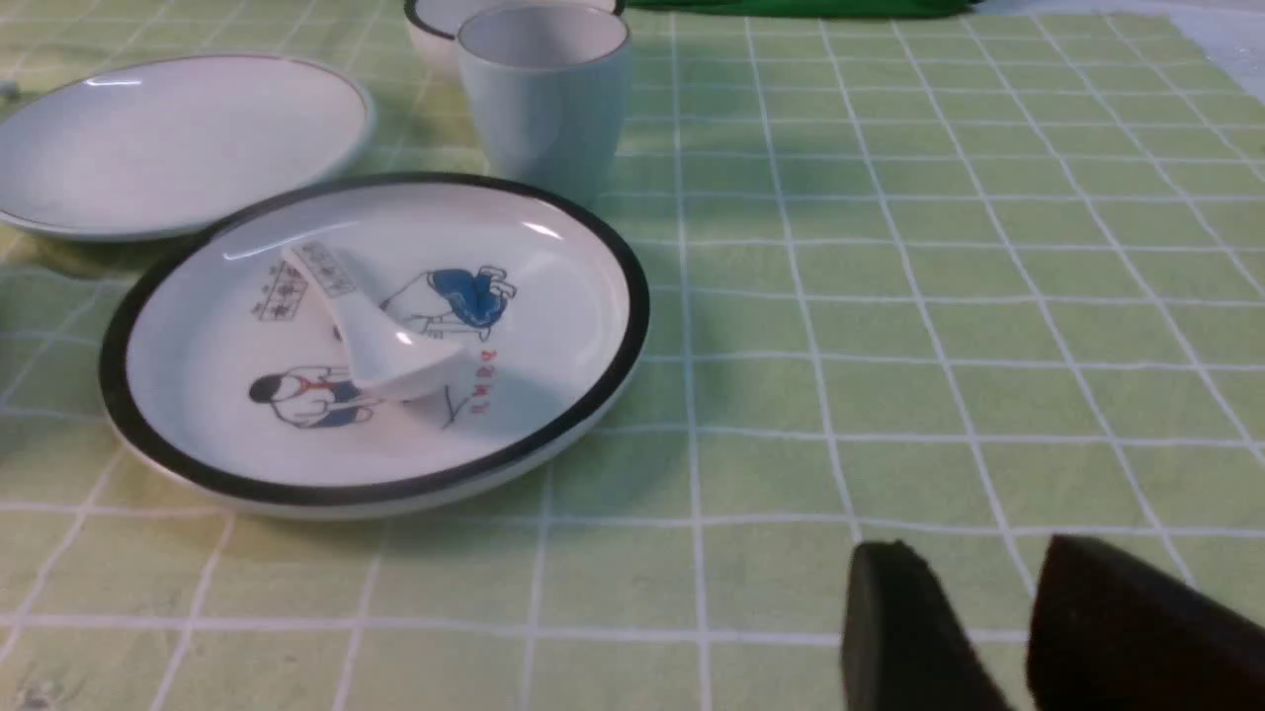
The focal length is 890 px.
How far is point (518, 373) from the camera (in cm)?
31.8
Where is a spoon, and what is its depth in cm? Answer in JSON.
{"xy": [406, 363], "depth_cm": 29.1}
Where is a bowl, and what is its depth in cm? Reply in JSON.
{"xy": [437, 33], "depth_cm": 43.6}
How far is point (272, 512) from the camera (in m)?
0.25
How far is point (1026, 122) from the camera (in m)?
0.47
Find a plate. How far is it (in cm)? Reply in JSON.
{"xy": [489, 263], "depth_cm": 36.9}
